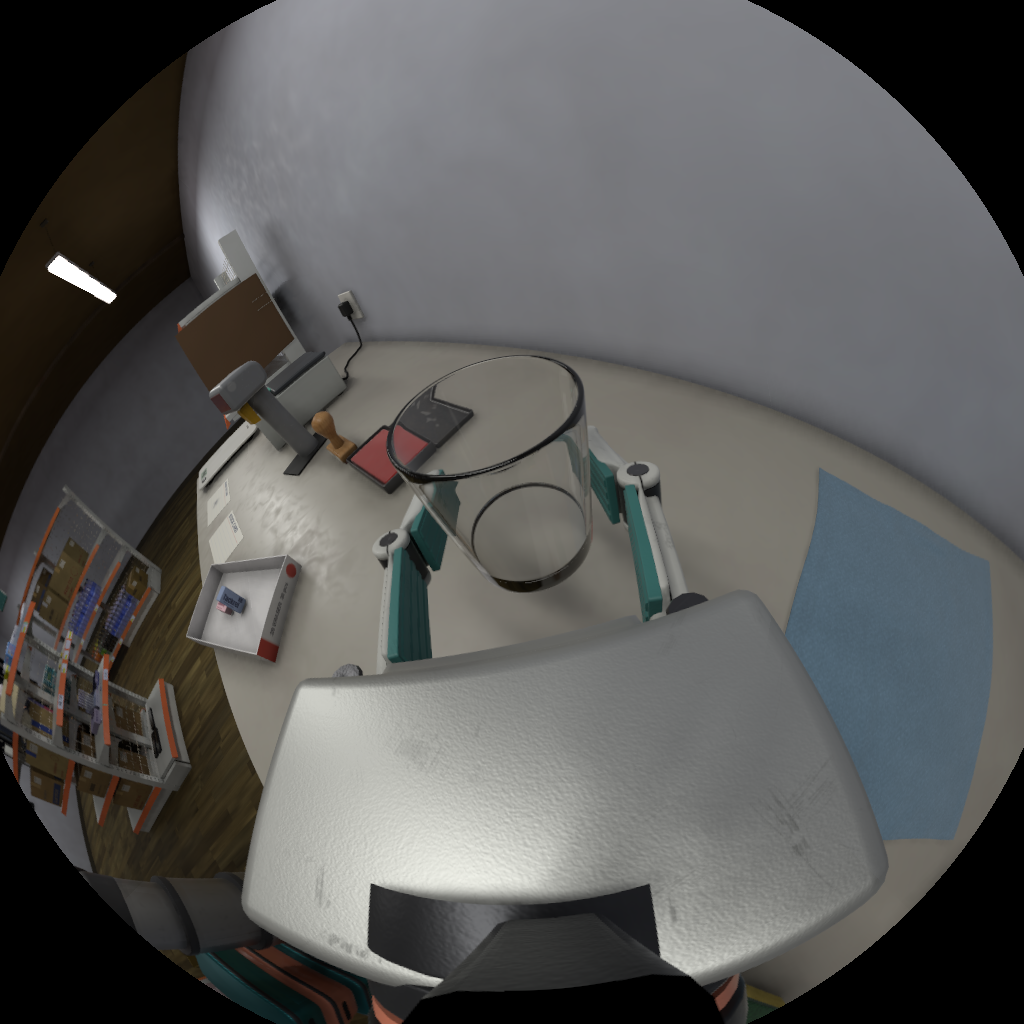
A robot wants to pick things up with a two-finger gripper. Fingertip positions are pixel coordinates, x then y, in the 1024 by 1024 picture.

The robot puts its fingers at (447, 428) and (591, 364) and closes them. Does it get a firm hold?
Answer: No

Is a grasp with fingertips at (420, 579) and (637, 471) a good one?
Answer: No

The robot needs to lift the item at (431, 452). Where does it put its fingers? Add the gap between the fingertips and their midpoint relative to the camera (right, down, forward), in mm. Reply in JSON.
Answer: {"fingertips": [[407, 496], [594, 421]], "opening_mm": 90, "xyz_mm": [-5, -24, 146]}

